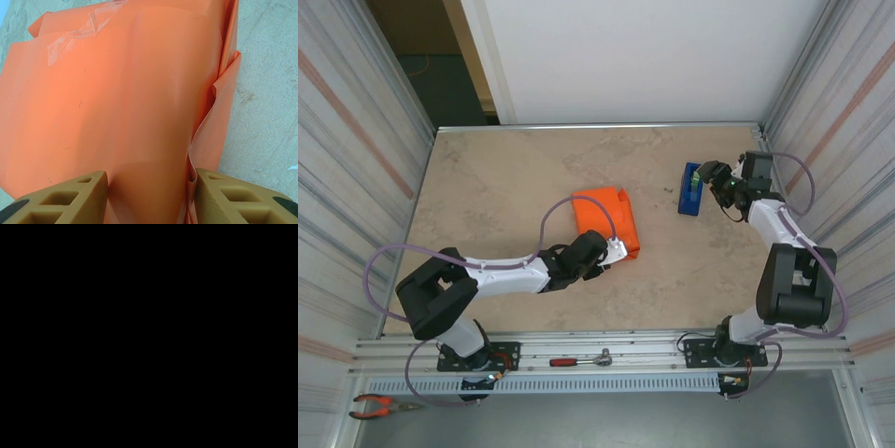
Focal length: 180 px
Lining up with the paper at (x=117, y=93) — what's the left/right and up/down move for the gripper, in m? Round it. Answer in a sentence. The in-plane displacement between the gripper axis and the paper at (x=117, y=93) amounts to 0.02 meters to the left and 0.04 meters up.
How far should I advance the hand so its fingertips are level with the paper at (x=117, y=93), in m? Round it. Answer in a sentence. Moving straight along its axis, the tool tip reaches the level of the paper at (x=117, y=93) after 0.02 meters.
